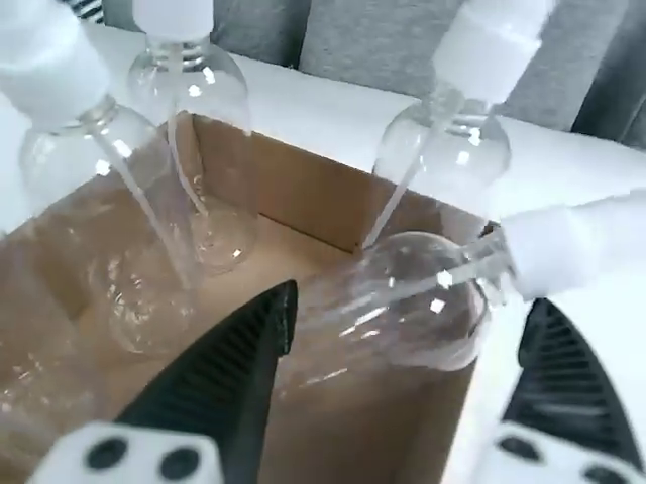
the surface at (383, 49) distance from viewpoint	31.7 centimetres
range to the surface at (119, 132)	12.1 centimetres
more distant of the surface at (619, 301) / the surface at (31, 85)	the surface at (619, 301)
the surface at (25, 63) depth	9.5 centimetres
